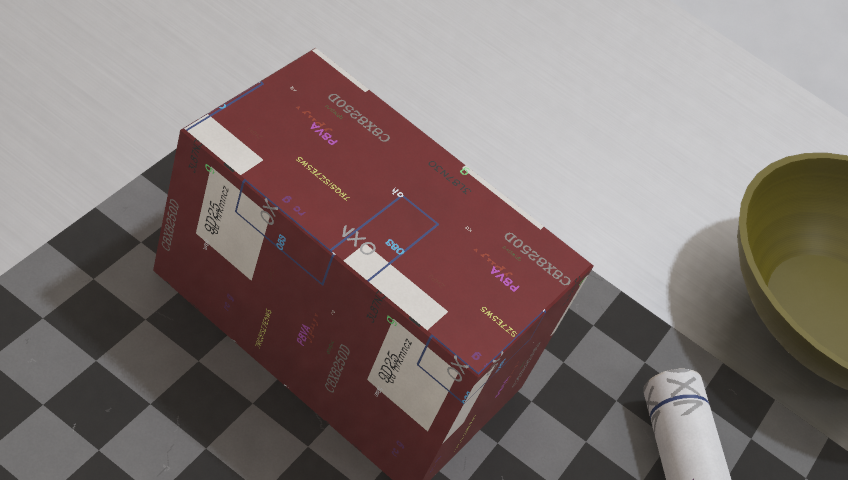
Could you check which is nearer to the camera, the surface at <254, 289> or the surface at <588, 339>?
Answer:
The surface at <254, 289>
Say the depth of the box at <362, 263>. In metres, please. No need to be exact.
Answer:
0.39 metres
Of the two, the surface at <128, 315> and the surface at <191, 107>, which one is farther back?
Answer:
The surface at <191, 107>
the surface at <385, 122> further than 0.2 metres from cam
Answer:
Yep
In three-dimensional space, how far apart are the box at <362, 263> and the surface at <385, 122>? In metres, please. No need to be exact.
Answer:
0.06 metres
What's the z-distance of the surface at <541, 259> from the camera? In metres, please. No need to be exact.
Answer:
0.41 metres
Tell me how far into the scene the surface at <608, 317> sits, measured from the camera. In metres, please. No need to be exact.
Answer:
0.50 metres
